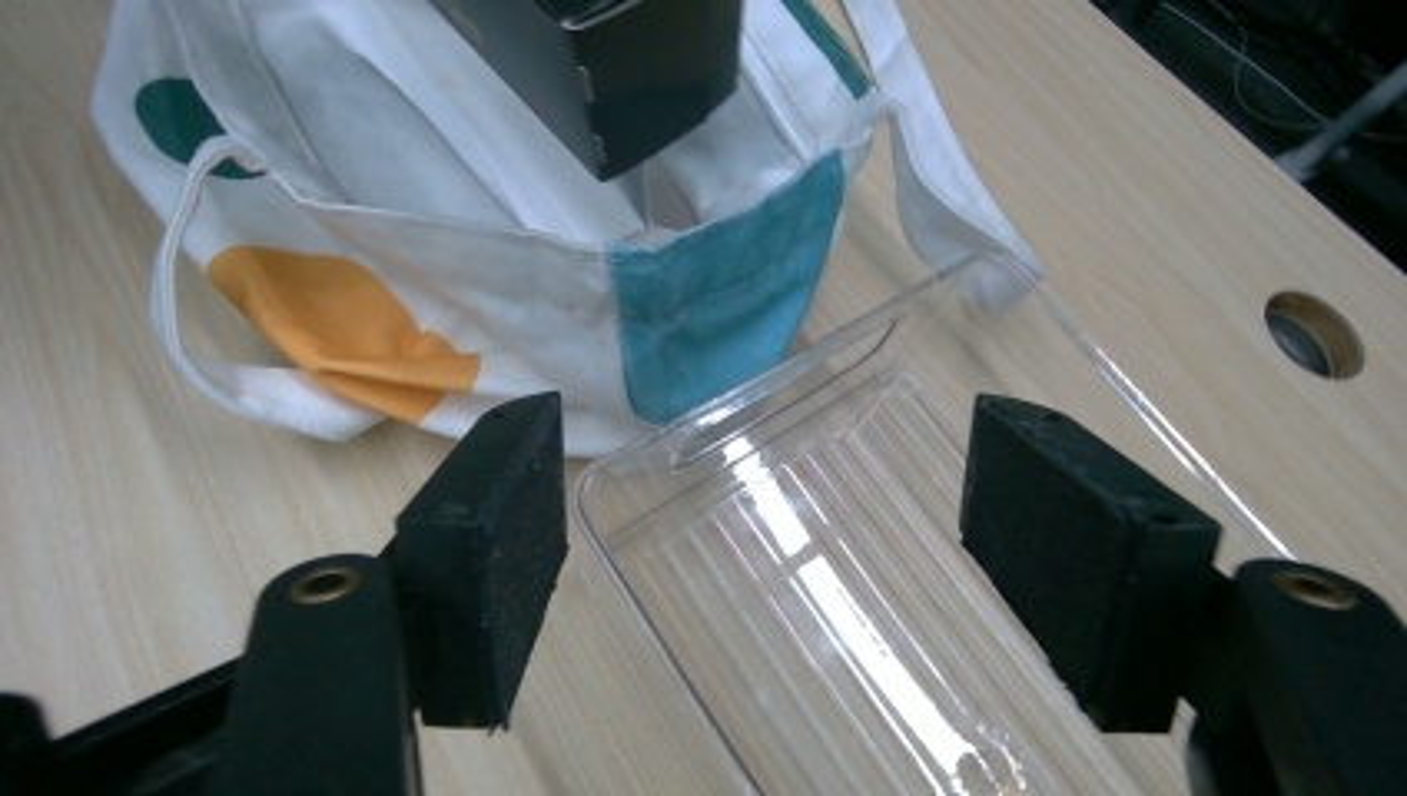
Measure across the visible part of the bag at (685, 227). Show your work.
Actual size ≈ 30.3 cm
Edges: (167, 227), (1010, 227)
Size in the image = 1010 - 167 = 843 px
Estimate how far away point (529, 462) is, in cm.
8.4
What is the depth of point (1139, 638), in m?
0.071
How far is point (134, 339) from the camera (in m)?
0.250
